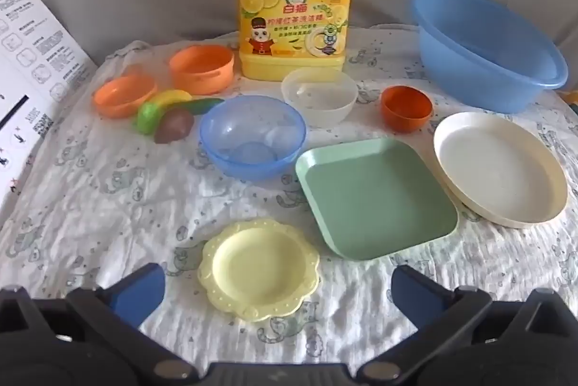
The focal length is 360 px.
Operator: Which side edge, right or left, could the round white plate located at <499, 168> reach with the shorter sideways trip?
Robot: right
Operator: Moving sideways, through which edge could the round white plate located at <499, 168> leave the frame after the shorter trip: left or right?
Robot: right
